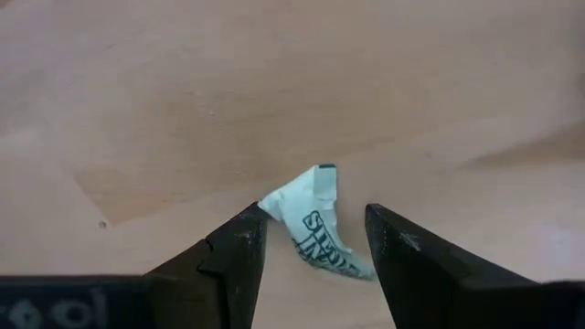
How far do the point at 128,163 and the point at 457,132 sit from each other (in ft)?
0.366

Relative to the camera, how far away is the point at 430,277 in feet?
0.216

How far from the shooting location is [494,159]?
10.0 centimetres

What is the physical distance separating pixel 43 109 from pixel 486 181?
15.1 centimetres

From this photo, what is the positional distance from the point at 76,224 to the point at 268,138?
8.8 centimetres

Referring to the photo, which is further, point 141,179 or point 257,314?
point 257,314

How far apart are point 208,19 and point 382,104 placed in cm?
5.6

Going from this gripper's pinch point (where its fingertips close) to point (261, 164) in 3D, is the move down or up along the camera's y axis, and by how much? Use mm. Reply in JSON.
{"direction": "up", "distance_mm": 20}

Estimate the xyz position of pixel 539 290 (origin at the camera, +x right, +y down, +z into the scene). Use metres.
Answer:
(0.033, 0.017, 0.040)

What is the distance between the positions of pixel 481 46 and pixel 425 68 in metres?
0.016

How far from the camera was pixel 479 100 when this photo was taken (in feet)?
0.295

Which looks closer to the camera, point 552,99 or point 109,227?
point 552,99

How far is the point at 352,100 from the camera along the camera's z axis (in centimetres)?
9.1

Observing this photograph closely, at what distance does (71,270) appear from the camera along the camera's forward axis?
0.432 ft

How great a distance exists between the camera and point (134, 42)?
8.3 centimetres

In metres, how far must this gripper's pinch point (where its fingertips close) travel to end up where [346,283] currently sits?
0.043

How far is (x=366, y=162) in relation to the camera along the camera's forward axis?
10.2 cm

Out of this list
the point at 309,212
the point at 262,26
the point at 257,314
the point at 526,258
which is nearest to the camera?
the point at 262,26

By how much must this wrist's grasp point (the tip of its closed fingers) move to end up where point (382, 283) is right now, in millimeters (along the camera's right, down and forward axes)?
(17, 18, -17)

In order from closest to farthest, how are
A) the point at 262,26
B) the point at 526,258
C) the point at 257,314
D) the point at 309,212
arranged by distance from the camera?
the point at 262,26, the point at 309,212, the point at 526,258, the point at 257,314

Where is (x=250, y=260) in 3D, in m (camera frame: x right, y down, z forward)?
(-0.012, 0.025, 0.079)

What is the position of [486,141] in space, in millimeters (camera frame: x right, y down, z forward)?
(63, -9, 97)

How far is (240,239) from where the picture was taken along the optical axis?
76 mm

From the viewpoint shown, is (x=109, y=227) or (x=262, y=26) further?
(x=109, y=227)

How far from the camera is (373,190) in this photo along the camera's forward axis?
0.107m

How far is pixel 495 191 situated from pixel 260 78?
93 millimetres

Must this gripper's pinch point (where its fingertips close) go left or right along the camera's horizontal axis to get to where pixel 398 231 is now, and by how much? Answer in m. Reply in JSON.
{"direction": "right", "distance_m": 0.018}
